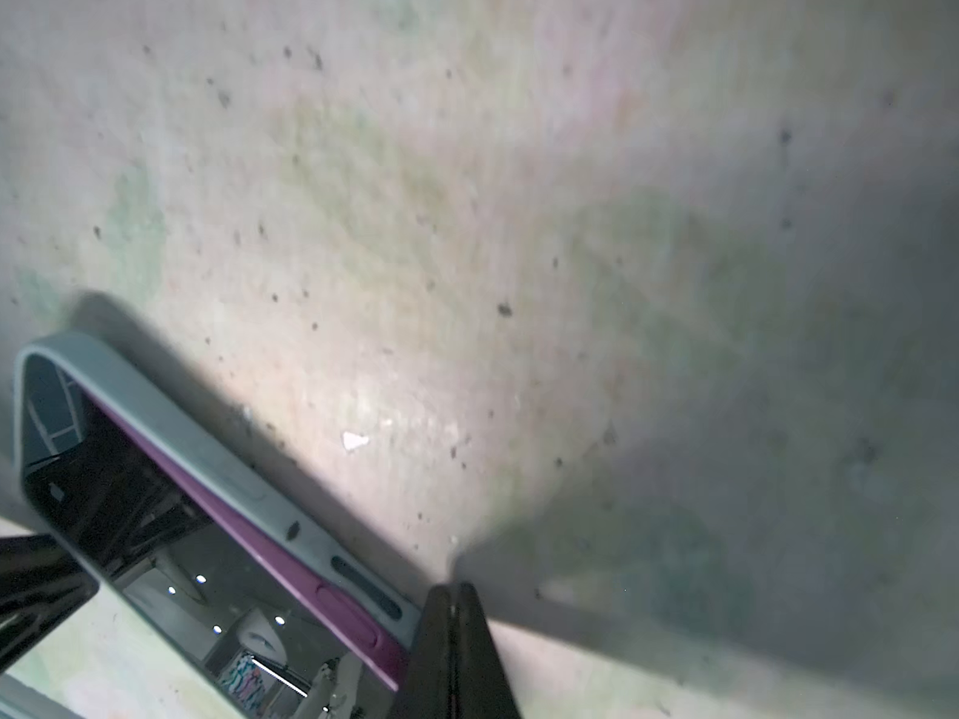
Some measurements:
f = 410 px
- Where does the phone at (293, 629) sit, left or right, with respect to the gripper? Tell me briefly.
- Left!
- Teleop check: in the wrist view, should I jog up or down to line up with the phone at (293, 629), and how far? Tell me briefly.
- Estimate: 0.026 m down.
- How far is the phone at (293, 629) in front of your fingers, counting only the gripper's forward direction? Tell me briefly.
- Estimated 0.013 m.
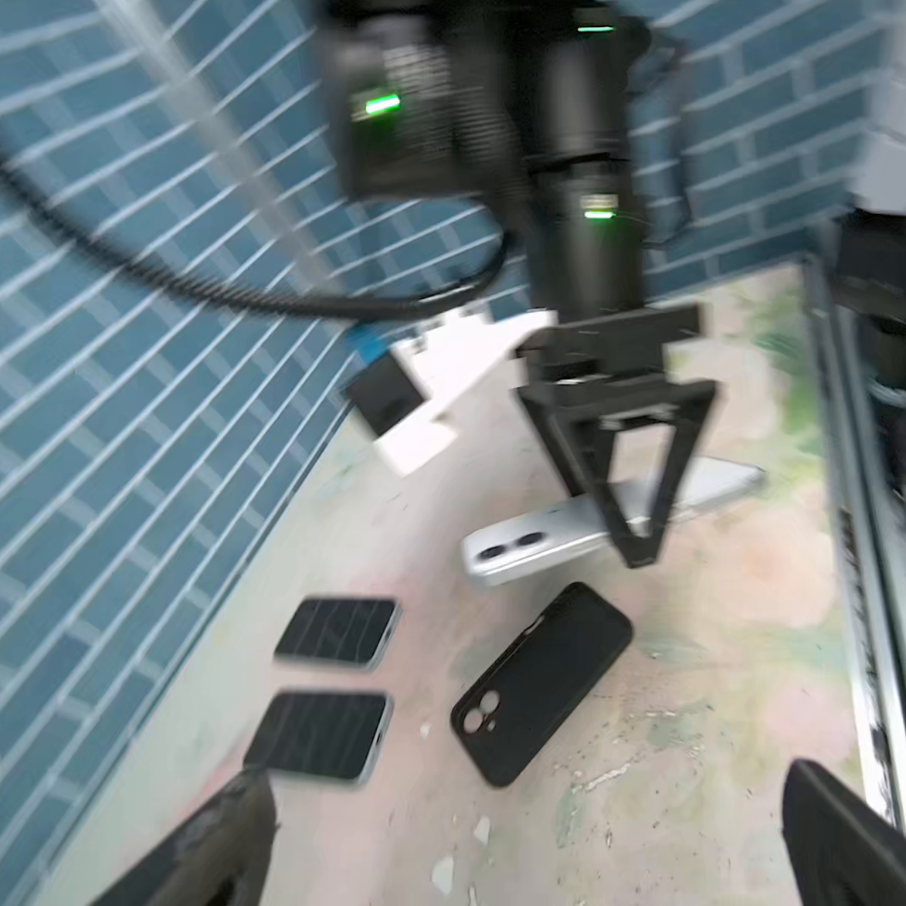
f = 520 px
- Where does the black phone case at (562, 653) sit, left or right, with respect to the gripper? Tell me briefly.
- Right!
- How far is the black phone case at (562, 653) in front of your fingers, counting only the gripper's forward direction? Tell me briefly.
- Estimated 0.249 m.
